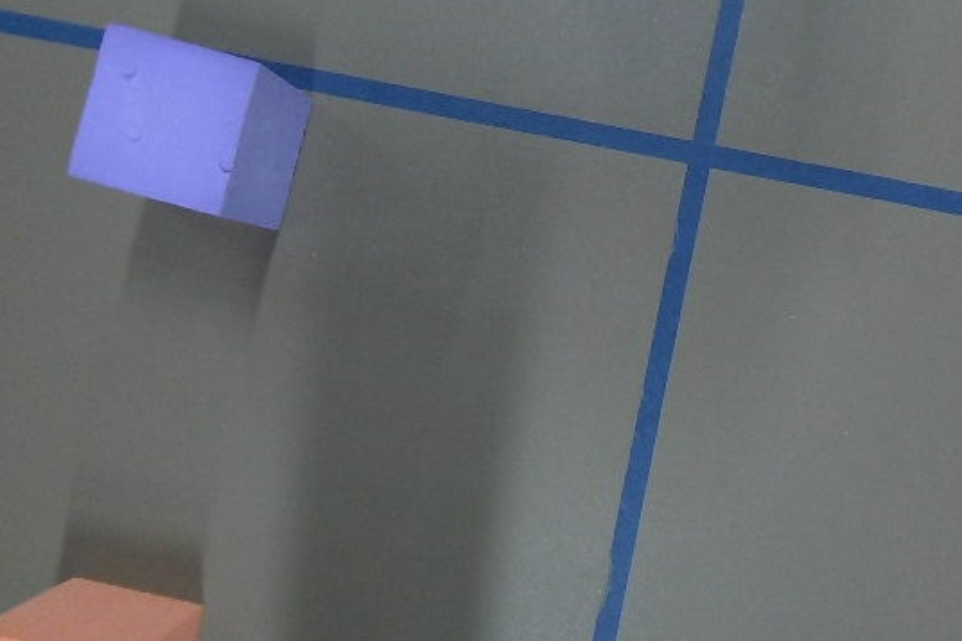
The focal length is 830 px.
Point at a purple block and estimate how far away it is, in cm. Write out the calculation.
Location: (192, 126)
Edges: (172, 204), (213, 51)
Size in the image = √((213 − 172)² + (204 − 51)²) = 158 px
True size ≈ 5.9 cm
Depth = focal length × true size ÷ size in the image = 830 × 5.9 ÷ 158 = 31.0 cm
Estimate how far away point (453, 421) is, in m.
0.37
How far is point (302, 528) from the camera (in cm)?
36.8
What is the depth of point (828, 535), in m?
0.36
